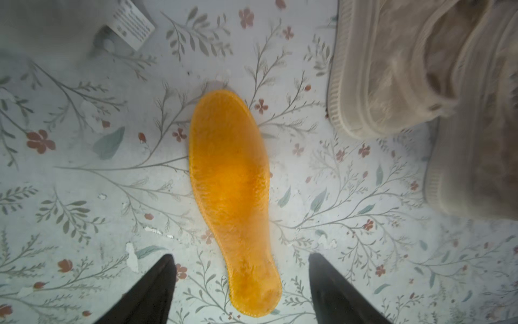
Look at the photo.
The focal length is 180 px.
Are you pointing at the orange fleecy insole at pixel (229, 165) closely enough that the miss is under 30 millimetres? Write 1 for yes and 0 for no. 1
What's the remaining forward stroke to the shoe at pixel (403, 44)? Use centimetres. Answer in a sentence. The forward distance from the fingertips along the approach axis to the shoe at pixel (403, 44) is 10.3 centimetres.
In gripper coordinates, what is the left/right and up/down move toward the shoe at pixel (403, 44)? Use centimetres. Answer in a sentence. The sideways and vertical offset from the gripper's axis to the shoe at pixel (403, 44) is 12.4 centimetres to the right and 10.0 centimetres up.
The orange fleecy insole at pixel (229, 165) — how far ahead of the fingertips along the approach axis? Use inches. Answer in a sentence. Along the tool axis, the orange fleecy insole at pixel (229, 165) sits beyond the tool tip by 3.4 inches.
